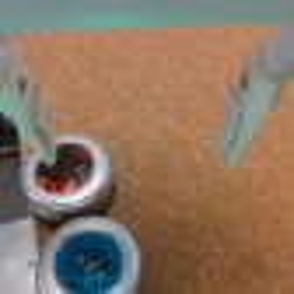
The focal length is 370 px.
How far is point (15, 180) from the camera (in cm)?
160.6
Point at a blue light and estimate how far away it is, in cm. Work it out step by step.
Pixel: (85, 264)
Opposite edges: (57, 262), (120, 262)
Size in the image = 120 - 57 = 63 px
Actual size ~ 3.9 cm
Distance = focal length * actual size / size in the image = 370 * 3.9 / 63 = 22.9 cm
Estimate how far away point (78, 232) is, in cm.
24.3
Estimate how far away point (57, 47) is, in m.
0.396
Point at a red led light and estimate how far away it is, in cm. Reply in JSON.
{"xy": [71, 166], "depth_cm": 27.0}
